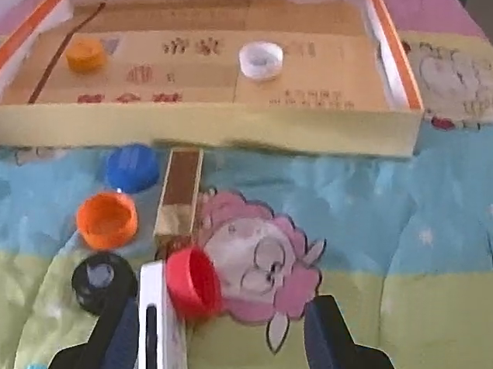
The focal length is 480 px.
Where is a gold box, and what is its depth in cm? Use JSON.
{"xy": [181, 194], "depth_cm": 23.5}
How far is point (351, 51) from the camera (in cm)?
34.8
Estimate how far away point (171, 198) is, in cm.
23.3
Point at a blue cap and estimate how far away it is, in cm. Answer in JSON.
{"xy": [130, 167], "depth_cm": 25.8}
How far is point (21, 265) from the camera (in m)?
0.23
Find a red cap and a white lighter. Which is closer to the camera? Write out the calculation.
Red cap: pixel (193, 284), depth ≈ 19.3 cm
White lighter: pixel (164, 358), depth ≈ 16.6 cm
Comparison: 16.6 < 19.3
Answer: white lighter
